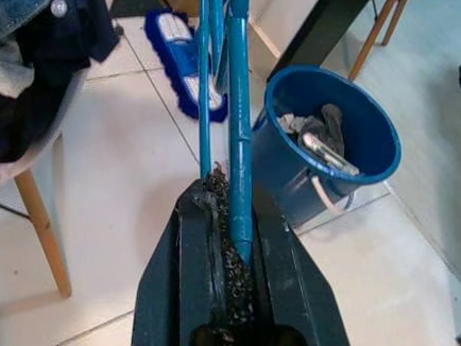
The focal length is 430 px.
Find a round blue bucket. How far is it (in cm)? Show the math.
Location: (306, 187)
Opposite edges: (268, 86), (355, 189)
Span in the image = sqrt((355 - 268)^2 + (189 - 86)^2) = 135 px
Real span ≈ 26.5 cm
Distance from the camera = focal length * real span / span in the image = 430 * 26.5 / 135 = 84.4 cm
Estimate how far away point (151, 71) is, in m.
1.195
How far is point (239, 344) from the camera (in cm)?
6.9
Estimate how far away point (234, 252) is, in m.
0.077
